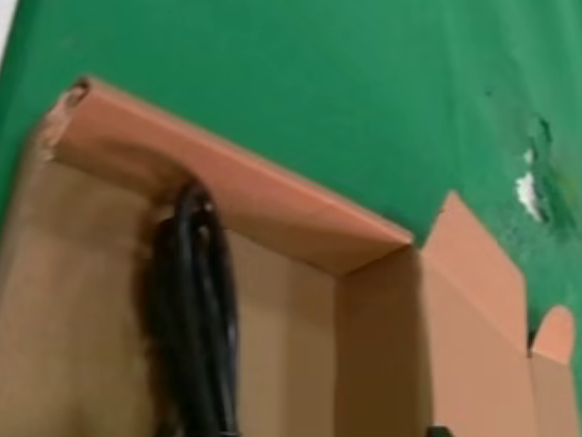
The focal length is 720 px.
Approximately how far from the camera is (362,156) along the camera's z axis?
43.1 centimetres

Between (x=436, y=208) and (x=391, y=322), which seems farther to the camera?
(x=436, y=208)

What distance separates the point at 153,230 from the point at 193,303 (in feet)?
0.144

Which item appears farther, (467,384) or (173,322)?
(467,384)

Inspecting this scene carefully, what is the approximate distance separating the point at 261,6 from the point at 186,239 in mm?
182

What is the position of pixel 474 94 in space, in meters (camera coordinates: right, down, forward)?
(0.142, -0.096, 0.558)

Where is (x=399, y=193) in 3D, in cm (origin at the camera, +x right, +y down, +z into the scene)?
(6.6, -1.6, 44.6)

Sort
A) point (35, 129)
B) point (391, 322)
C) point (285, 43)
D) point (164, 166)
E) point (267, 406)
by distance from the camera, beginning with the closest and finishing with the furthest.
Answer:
1. point (35, 129)
2. point (164, 166)
3. point (267, 406)
4. point (391, 322)
5. point (285, 43)

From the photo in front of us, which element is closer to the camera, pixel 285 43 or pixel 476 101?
pixel 285 43

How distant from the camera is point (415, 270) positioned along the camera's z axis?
0.344 m

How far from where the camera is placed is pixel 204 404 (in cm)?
26.8

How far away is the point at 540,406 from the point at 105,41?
1.140 ft

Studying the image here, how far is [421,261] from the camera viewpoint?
344 millimetres

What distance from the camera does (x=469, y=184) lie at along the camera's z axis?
1.656 ft

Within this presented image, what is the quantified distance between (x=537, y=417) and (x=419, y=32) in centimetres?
27.8

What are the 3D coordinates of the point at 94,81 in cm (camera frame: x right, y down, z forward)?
(-6.9, -4.8, 24.9)

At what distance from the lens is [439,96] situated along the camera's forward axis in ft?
1.710

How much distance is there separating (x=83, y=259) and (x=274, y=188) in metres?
0.083

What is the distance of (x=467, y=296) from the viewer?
15.35 inches

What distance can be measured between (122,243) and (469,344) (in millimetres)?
188

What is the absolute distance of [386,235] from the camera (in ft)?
1.117

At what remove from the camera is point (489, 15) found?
62.8 cm

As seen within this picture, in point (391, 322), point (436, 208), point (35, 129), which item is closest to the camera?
point (35, 129)
